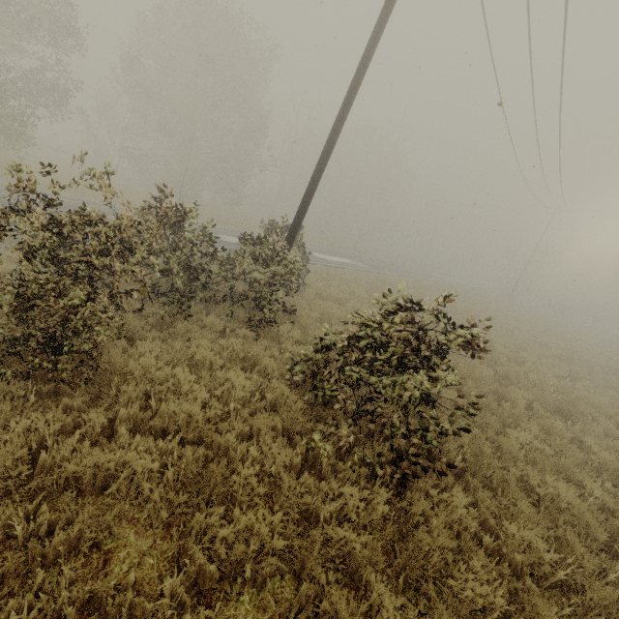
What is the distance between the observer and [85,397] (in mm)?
4535

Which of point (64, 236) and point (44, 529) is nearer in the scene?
point (44, 529)

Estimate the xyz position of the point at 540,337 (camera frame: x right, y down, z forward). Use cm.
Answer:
(1534, 183, 2058)

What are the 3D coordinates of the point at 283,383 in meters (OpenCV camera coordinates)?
(-0.50, 1.45, 6.05)

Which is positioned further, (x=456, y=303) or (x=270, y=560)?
(x=456, y=303)

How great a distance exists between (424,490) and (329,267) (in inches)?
702

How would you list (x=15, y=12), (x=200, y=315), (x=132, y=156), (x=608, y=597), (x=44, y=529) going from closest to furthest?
(x=44, y=529) < (x=608, y=597) < (x=200, y=315) < (x=15, y=12) < (x=132, y=156)

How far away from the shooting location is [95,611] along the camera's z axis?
265cm

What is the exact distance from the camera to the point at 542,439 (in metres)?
7.68

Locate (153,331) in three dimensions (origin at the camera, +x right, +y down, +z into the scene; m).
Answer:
(-3.40, 0.47, 6.75)

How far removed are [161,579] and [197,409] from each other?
5.82 feet

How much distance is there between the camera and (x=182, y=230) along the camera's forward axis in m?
6.98

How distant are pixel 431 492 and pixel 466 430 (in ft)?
3.42

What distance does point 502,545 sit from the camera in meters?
4.23

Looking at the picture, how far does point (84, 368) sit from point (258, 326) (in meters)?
4.22

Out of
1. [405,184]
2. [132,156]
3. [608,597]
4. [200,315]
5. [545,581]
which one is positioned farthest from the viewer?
[405,184]

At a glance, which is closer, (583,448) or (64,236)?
(64,236)

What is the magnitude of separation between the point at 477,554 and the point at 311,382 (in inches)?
137

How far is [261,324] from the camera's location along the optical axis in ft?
25.7

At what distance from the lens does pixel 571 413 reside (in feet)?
31.6

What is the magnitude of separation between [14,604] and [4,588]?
8.5 inches

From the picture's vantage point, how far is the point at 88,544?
2.79 meters
